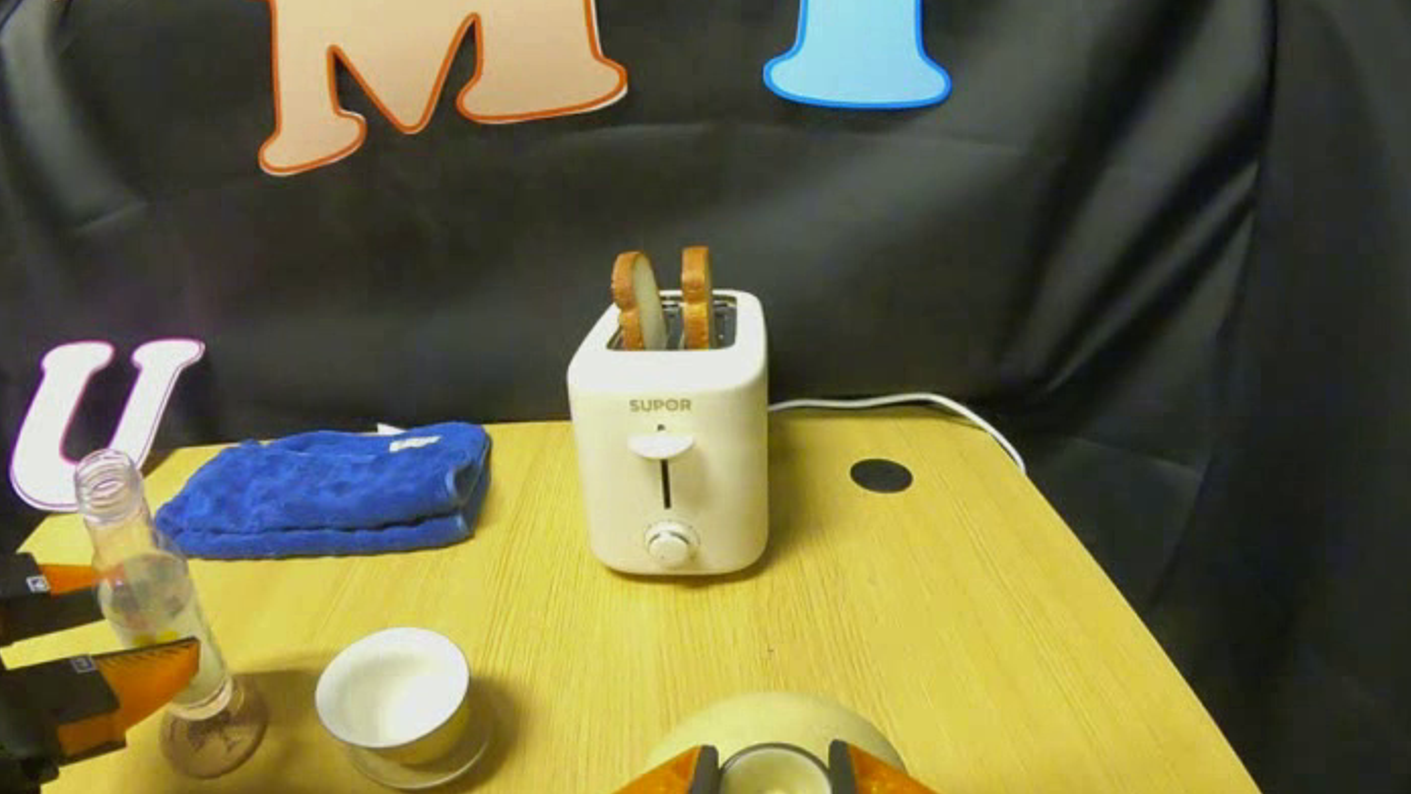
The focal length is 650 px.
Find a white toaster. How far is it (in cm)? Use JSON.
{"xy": [660, 401], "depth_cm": 37.8}
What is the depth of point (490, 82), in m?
0.453
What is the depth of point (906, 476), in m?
0.580
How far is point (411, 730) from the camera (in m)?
0.282
